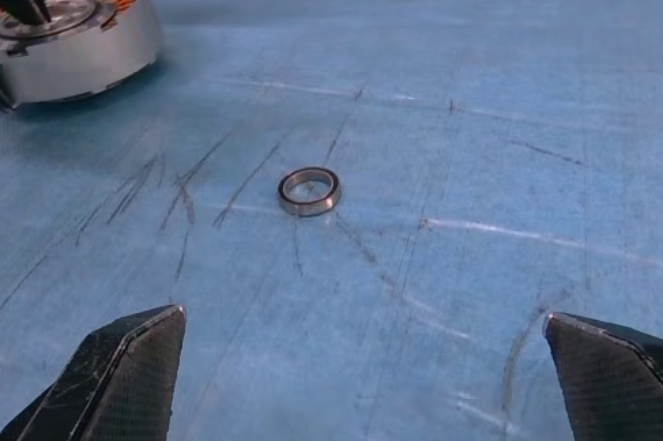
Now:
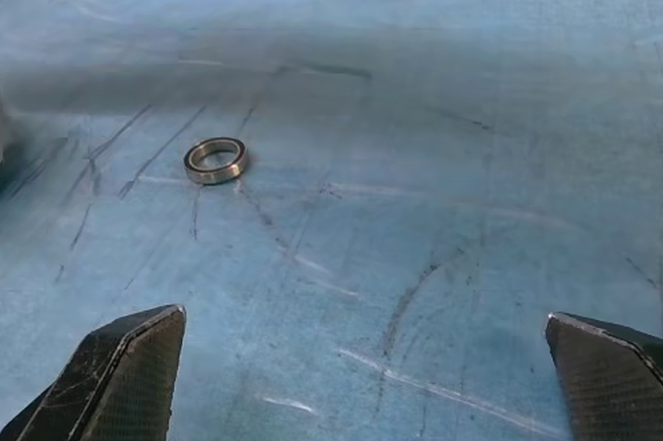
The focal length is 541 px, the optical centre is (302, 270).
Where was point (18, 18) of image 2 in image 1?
hidden
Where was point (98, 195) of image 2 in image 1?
[194, 224]
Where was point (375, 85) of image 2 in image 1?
[458, 113]
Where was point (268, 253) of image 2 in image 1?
[375, 291]
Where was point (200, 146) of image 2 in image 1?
[292, 175]
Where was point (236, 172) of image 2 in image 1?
[330, 204]
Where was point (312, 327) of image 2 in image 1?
[429, 369]
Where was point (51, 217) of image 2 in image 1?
[150, 246]
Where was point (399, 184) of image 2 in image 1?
[497, 221]
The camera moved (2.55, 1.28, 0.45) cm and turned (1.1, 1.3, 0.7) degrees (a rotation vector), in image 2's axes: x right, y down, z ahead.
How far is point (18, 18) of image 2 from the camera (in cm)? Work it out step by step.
Match in image 1: hidden, so can't triangulate
Depth ≈ 28.5 cm
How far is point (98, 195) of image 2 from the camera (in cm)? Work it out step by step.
Match in image 1: (194, 224)
Lens distortion: small
Corrected for the turn = (194, 224) rotated by (-1.1, -1.3, -0.7) degrees = (181, 236)
Shift in x = 181 - 98 = 83 px
Pixels from centre = 181 - 302 = -121 px
Depth = (focal length · move right - pixels from centre · move ahead) / shift = (541 · 2.55 - (-121) · 0.45) / 83 = (1379.55 - (-54.45)) / 83 = 1434 / 83 = 17.3 cm
